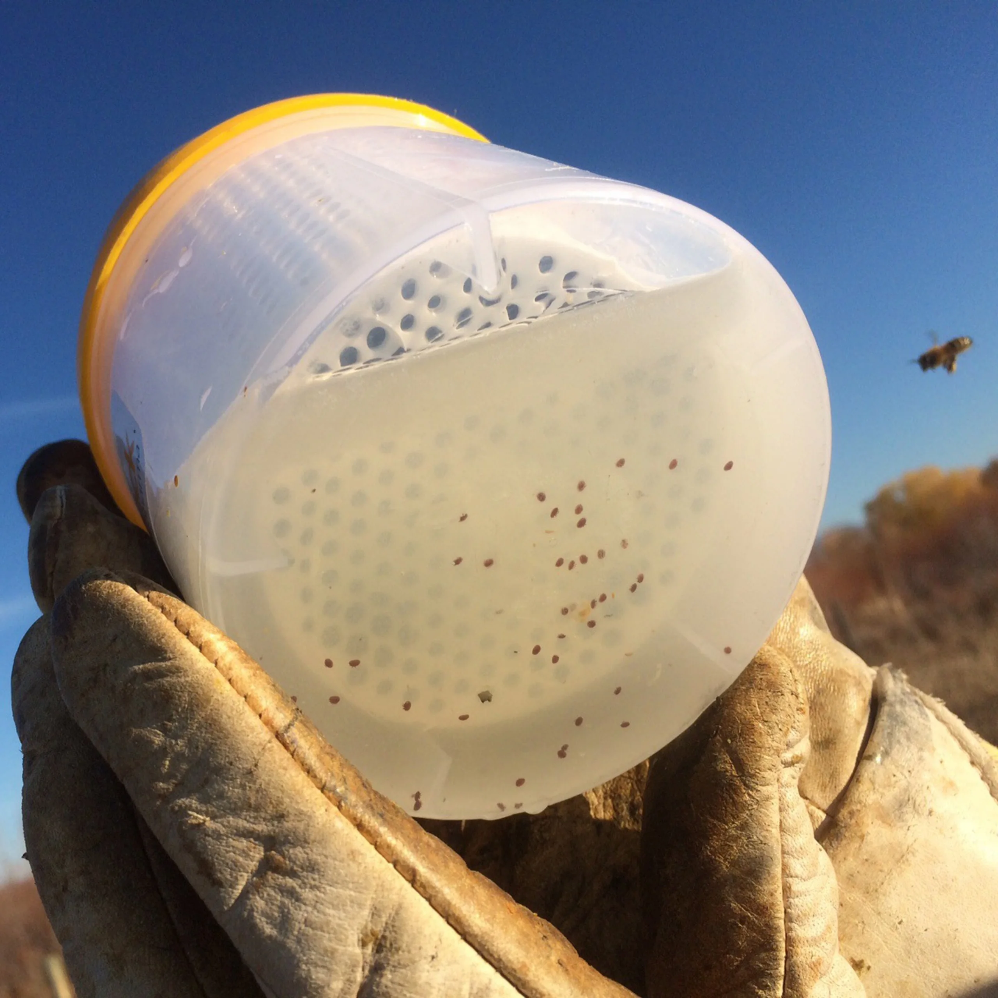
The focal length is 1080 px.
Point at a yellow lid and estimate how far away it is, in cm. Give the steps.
Pixel: (158, 214)
Edges: (77, 369), (322, 94)
Size in the image = √((322 - 77)² + (369 - 94)²) = 368 px
True size ≈ 7.3 cm
Depth = focal length × true size / size in the image = 1080 × 7.3 / 368 = 21.4 cm
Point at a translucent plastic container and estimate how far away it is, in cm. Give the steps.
Pixel: (458, 442)
Edges: (129, 202), (751, 652)
Size in the image = √((751 - 129)² + (652 - 202)²) = 768 px
True size ≈ 13.7 cm
Depth = focal length × true size / size in the image = 1080 × 13.7 / 768 = 19.3 cm
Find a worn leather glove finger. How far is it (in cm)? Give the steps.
Pixel: (84, 543)
Edges: (28, 536), (159, 554)
Size in the image = √((159 - 28)² + (554 - 536)²) = 132 px
True size ≈ 2.6 cm
Depth = focal length × true size / size in the image = 1080 × 2.6 / 132 = 21.3 cm
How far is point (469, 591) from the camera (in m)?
0.20
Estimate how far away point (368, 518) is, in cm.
18.4
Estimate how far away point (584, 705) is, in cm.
21.6
